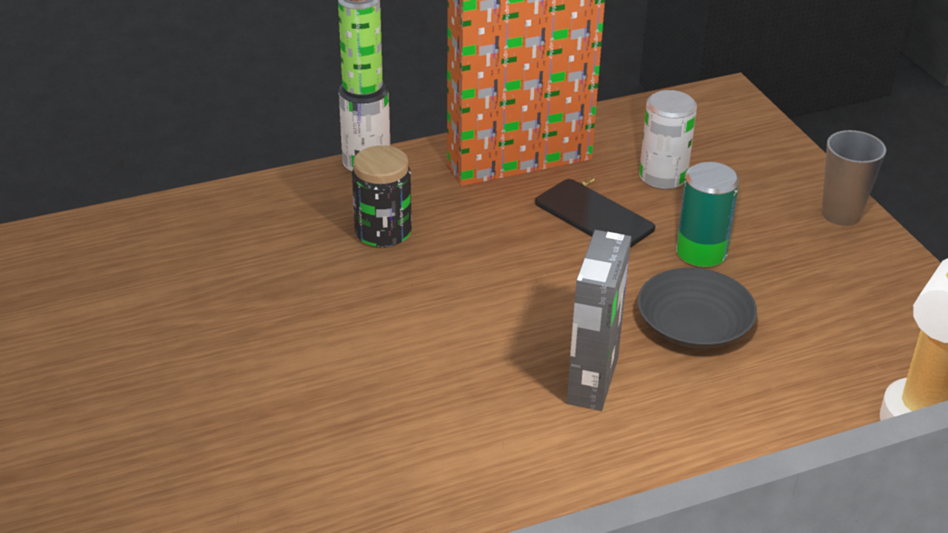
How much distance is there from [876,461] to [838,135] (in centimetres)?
100.7

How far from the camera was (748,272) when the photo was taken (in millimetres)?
1744

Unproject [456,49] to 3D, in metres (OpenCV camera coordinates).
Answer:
(-0.022, -0.277, 1.771)

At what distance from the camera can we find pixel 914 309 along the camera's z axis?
1.42m

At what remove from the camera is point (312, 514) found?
1.42m

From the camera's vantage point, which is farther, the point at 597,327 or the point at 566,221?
the point at 566,221

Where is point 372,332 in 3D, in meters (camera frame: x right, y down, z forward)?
(-0.120, 0.078, 1.644)

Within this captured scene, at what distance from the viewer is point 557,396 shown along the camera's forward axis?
156.3 cm

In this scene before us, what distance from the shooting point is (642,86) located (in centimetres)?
365.5

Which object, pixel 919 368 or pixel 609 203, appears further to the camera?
pixel 609 203

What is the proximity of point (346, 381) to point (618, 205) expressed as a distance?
47.5cm

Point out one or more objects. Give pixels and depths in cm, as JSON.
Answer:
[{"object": "box", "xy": [598, 319], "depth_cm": 146.5}]

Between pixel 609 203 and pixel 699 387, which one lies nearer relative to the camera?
pixel 699 387

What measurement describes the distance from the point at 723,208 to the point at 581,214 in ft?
0.69

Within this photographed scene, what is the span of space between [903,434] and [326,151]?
2637mm

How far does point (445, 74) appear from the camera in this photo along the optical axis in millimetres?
3688

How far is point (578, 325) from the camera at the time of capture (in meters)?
1.48

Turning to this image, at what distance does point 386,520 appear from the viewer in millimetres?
1417
